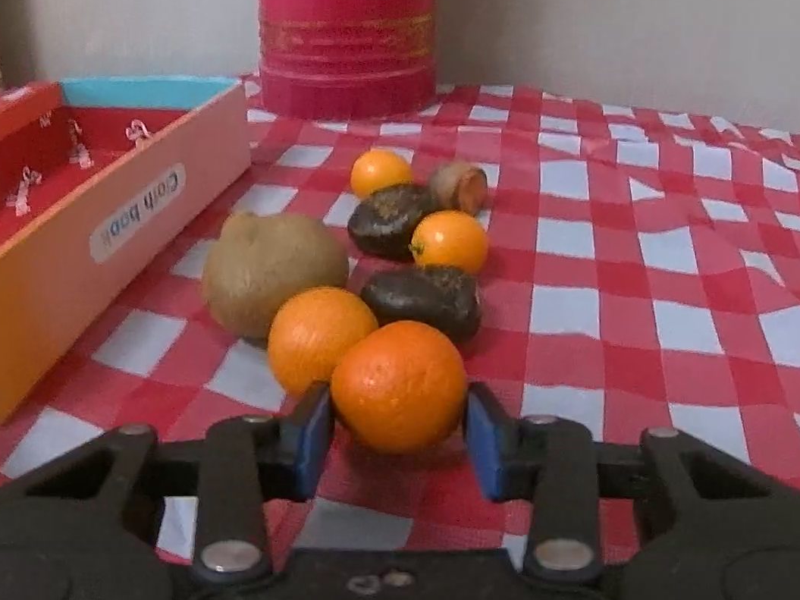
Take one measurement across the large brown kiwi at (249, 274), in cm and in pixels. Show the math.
Actual span: about 5.4 cm
Edges: (206, 303), (325, 226)
Span in pixels = sqrt((325 - 206)^2 + (303 - 226)^2) = 142 px
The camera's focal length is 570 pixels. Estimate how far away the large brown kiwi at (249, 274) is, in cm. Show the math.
Distance = focal length * actual span / span in pixels = 570 * 5.4 / 142 = 21.7 cm
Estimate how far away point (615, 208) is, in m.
0.313
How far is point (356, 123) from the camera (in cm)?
41.6
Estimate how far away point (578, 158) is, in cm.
35.3
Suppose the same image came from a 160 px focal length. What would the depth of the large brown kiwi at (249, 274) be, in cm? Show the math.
Distance = focal length * actual span / span in pixels = 160 * 5.4 / 142 = 6.1 cm
